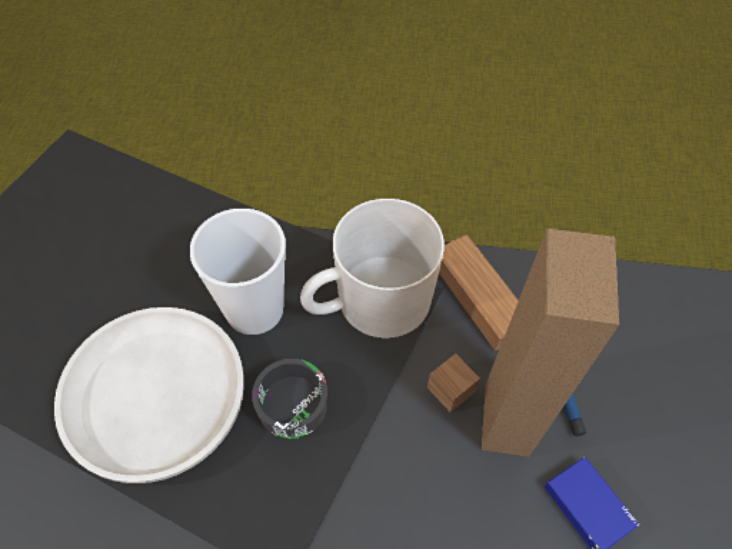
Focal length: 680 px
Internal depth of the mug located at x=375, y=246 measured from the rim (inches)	3.2 inches
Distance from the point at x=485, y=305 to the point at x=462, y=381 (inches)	3.0 inches
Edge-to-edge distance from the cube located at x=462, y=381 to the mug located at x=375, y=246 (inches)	1.8 inches
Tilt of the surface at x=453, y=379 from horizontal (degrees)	0 degrees
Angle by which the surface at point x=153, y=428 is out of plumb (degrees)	90 degrees
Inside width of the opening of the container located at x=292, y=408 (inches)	2.0 inches
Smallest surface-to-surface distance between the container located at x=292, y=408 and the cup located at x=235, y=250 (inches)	1.6 inches
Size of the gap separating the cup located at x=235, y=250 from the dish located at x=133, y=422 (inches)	0.4 inches
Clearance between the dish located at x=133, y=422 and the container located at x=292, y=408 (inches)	0.3 inches
